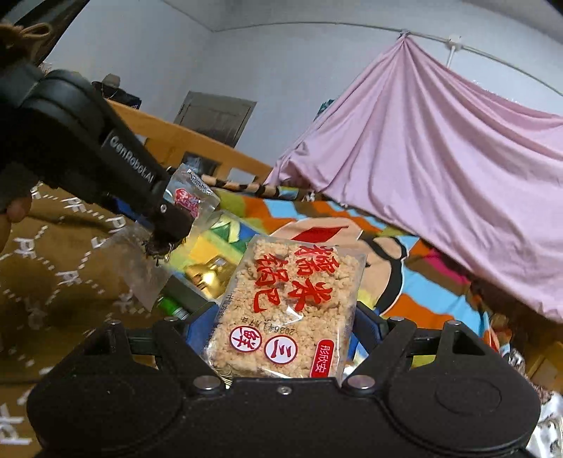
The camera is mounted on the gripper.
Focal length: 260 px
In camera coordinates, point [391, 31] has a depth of 1.052 meters.
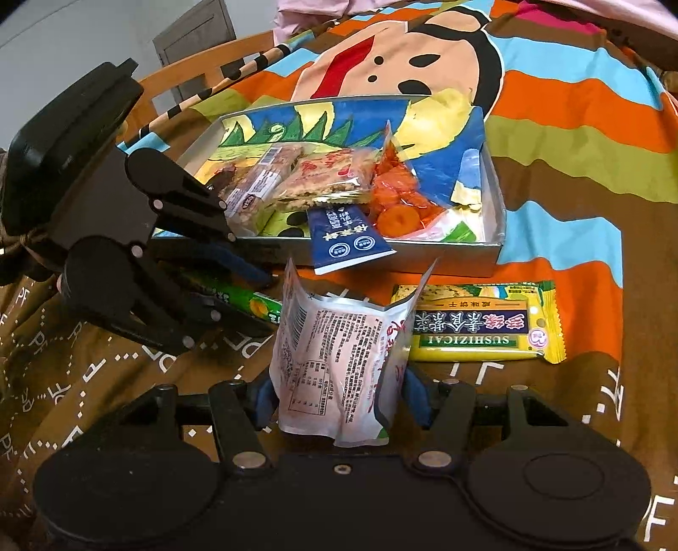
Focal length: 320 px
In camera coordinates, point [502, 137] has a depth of 0.286 meters.
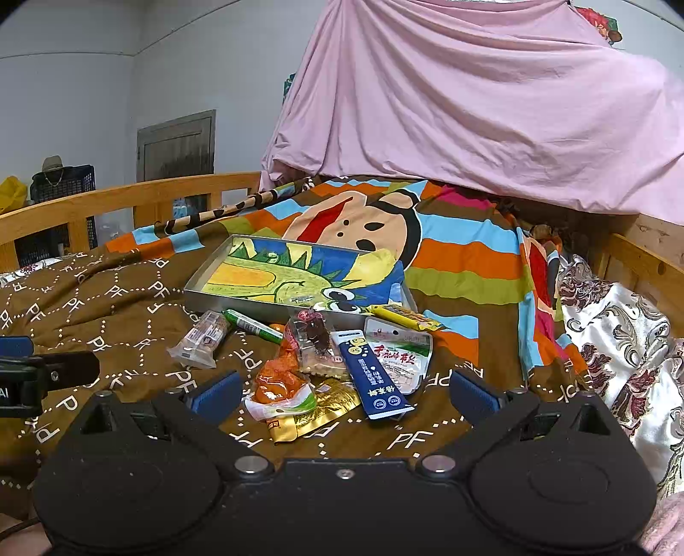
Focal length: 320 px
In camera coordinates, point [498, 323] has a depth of 0.487 meters.
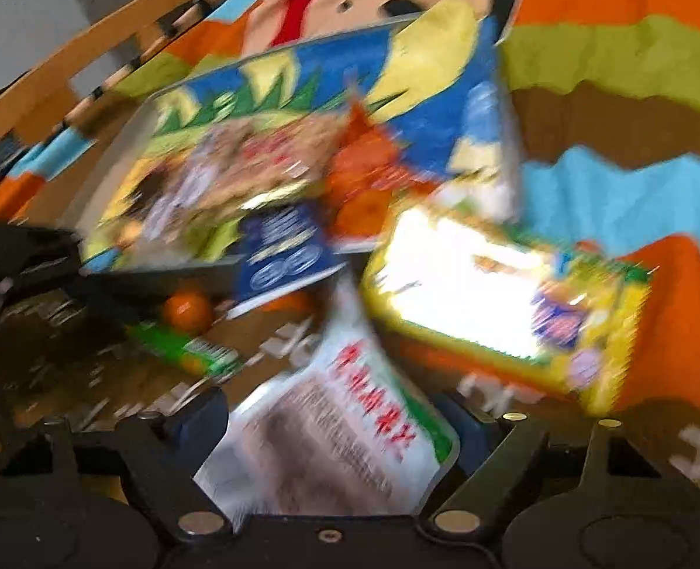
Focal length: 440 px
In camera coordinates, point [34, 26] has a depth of 1.566 meters.
